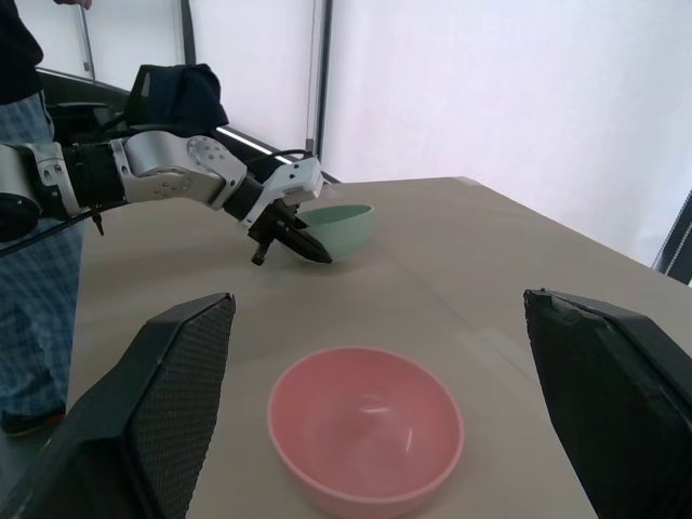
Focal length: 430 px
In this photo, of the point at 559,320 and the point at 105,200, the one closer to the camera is the point at 559,320.
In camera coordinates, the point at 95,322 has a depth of 0.39 m.
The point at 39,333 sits 0.85 m from the camera.
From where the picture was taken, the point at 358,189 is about 0.77 m away.
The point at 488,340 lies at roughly 0.44 m from the camera.
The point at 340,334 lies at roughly 0.42 m from the camera.
